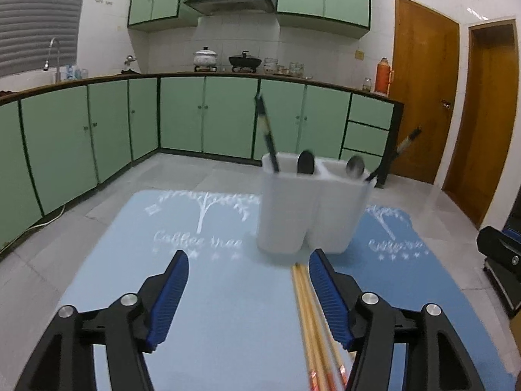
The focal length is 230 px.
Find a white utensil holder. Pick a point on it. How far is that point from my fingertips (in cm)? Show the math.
Where the fingertips would meet: at (248, 253), depth ≈ 13.1 cm
White utensil holder: at (289, 195), depth ≈ 27.6 cm
Forward = object depth - fingertip depth = 27.6 - 13.1 = 14.5 cm
Right of the fingertips ≈ 4.9 cm
Down from the fingertips ≈ -3.1 cm
Straight-line distance = √(forward² + right² + down²) = √(14.5² + 4.9² + (-3.1)²) = 15.6 cm
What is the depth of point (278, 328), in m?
0.214
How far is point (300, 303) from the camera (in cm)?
24.3
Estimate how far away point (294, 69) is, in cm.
168.2
